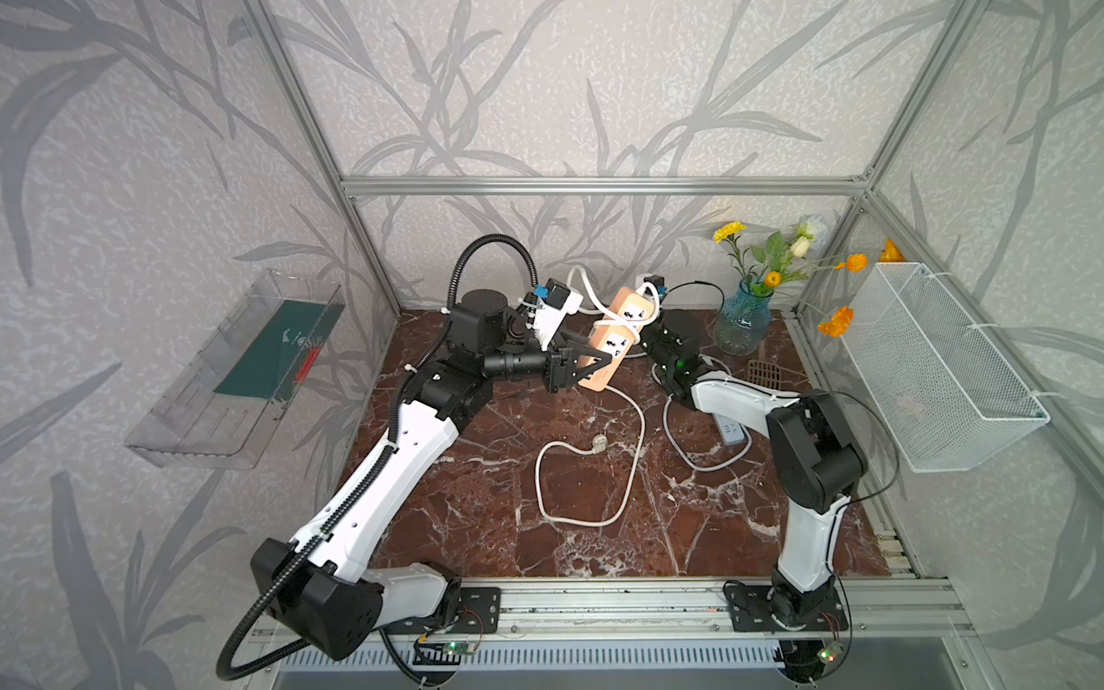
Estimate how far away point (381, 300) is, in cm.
119.5
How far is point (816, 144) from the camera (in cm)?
91.1
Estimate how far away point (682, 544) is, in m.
0.83
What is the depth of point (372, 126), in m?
0.88
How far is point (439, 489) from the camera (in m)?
0.90
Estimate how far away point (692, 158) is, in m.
0.94
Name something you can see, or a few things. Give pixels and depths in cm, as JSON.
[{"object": "green book in tray", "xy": [274, 361], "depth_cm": 68.6}, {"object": "blue glass vase", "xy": [743, 321], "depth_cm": 104.8}, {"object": "aluminium frame back bar", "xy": [832, 187], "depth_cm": 96.2}, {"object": "artificial flower bouquet", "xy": [765, 269], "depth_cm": 101.8}]
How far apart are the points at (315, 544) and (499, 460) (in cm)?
55.3
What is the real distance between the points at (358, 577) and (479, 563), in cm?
42.7
